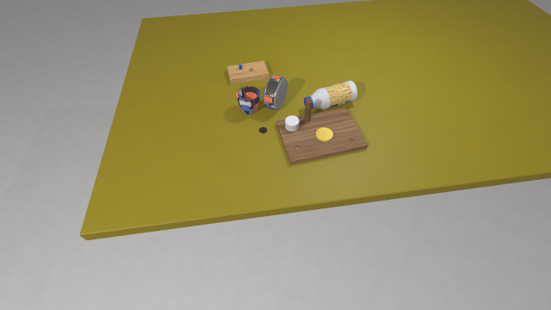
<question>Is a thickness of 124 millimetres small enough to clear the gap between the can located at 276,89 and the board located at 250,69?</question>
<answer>No.</answer>
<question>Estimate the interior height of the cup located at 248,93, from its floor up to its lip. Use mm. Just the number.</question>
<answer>51</answer>
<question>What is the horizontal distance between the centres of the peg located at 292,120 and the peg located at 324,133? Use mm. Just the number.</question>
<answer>82</answer>
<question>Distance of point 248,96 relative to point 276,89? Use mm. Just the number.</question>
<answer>98</answer>
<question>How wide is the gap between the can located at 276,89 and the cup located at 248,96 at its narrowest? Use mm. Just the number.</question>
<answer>10</answer>
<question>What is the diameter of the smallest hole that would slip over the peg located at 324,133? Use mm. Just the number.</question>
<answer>41</answer>
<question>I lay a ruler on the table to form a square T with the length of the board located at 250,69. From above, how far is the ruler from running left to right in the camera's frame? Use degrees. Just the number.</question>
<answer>77</answer>
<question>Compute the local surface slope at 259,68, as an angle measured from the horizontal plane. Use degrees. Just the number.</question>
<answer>0</answer>
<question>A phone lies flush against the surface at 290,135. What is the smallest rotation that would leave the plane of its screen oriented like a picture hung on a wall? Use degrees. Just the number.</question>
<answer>89</answer>
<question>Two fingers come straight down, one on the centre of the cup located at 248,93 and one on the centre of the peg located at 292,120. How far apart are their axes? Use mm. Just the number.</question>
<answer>132</answer>
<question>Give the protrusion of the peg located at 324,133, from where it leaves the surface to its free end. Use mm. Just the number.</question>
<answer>6</answer>
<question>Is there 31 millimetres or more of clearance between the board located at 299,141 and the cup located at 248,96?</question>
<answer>Yes.</answer>
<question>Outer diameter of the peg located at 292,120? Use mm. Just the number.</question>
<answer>34</answer>
